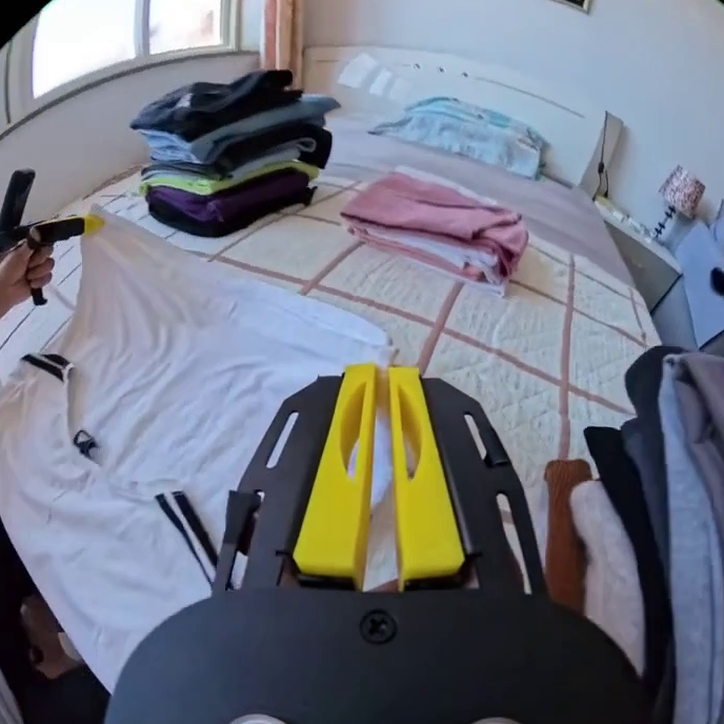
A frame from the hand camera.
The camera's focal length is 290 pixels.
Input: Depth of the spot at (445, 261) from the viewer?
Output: 46.9 centimeters.
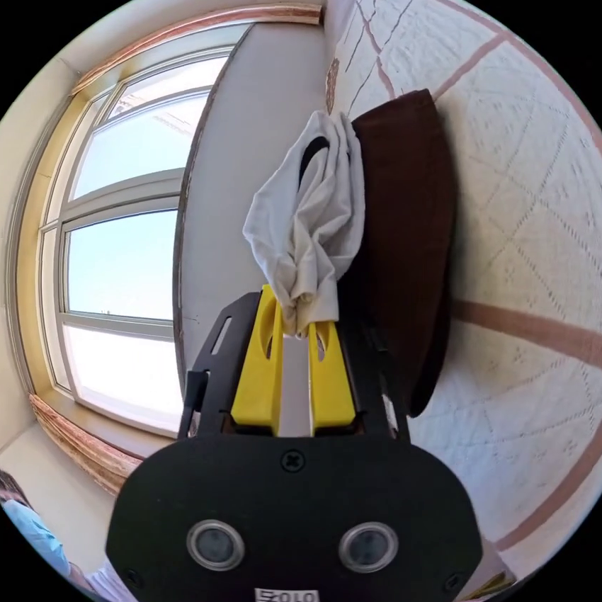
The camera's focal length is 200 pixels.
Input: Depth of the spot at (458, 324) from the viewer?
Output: 11.6 centimeters.
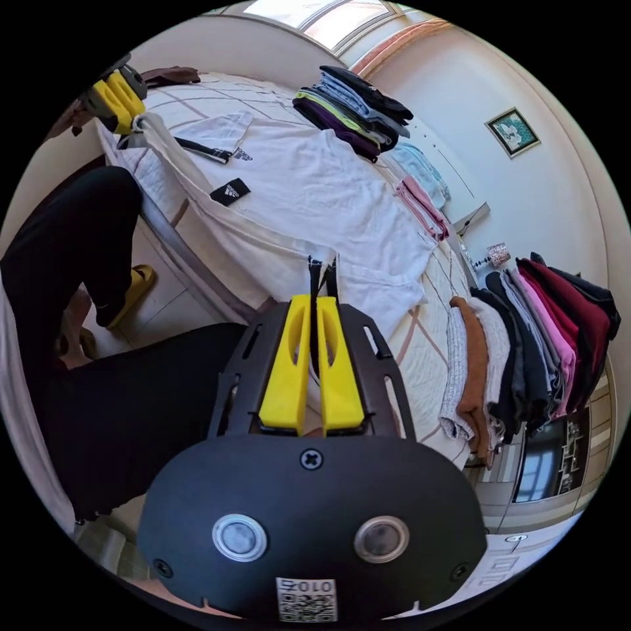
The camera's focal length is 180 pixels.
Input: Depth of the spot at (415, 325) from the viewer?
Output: 31.6 centimeters.
